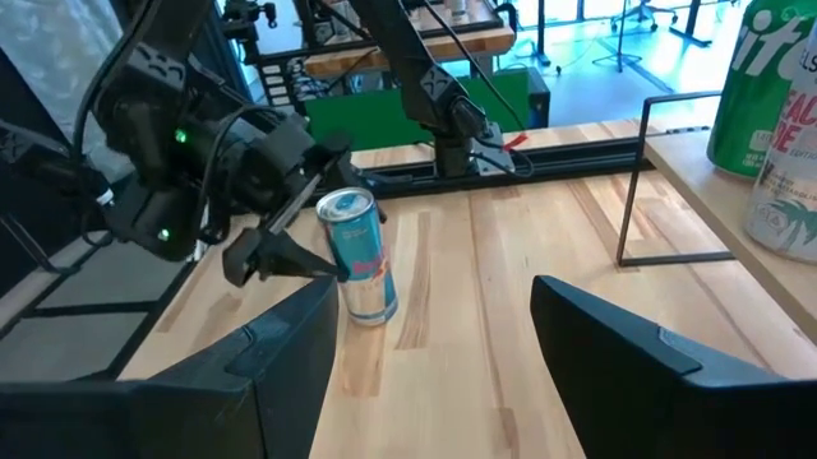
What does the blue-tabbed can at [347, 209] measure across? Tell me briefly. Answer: The blue-tabbed can at [347, 209] has a width of 4.4cm.
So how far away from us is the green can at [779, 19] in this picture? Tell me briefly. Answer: The z-distance from the camera to the green can at [779, 19] is 22.4cm.
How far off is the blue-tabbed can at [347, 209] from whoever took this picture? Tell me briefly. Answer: The distance between the lens and the blue-tabbed can at [347, 209] is 34.6cm.
